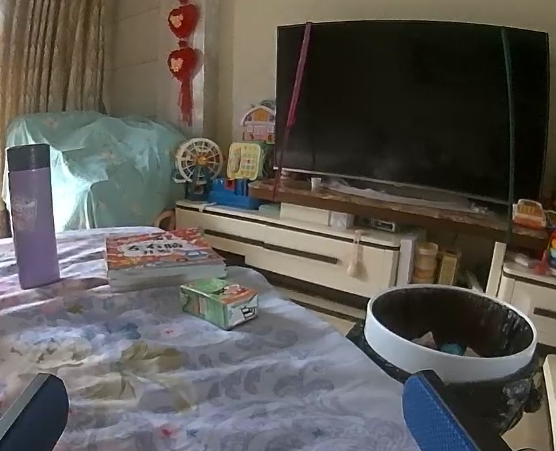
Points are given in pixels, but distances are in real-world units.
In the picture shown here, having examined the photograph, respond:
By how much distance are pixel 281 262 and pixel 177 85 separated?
1.087 meters

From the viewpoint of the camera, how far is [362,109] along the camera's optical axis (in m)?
1.484

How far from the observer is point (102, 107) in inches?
89.24

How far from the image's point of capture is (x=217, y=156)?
1876 millimetres

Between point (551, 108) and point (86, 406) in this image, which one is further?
point (551, 108)

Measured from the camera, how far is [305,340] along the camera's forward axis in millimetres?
345

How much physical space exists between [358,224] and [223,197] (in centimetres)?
60.6

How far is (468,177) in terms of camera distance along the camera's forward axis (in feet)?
4.332

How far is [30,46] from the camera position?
5.861 ft

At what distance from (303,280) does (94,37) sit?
73.96 inches

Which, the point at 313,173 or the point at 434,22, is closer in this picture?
the point at 434,22

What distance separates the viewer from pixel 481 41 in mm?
1189

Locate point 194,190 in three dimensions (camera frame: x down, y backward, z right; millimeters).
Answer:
(-163, -1846, -377)

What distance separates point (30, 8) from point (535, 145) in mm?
2424

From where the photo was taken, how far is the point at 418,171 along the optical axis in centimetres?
141.8

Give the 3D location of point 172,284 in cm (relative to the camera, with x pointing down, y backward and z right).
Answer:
(6.5, -44.6, -11.7)

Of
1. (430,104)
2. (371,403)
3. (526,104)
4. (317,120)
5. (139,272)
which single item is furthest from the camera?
(317,120)

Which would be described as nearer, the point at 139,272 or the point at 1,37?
the point at 139,272

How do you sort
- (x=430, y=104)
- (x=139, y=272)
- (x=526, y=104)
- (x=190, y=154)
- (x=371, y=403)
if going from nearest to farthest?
(x=371, y=403) < (x=139, y=272) < (x=526, y=104) < (x=430, y=104) < (x=190, y=154)

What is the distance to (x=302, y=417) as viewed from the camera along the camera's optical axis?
0.805 ft

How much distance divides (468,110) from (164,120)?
1.486m

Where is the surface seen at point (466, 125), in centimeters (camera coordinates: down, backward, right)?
(-35.0, -128.5, 64.8)

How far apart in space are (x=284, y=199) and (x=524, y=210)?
87.4 cm
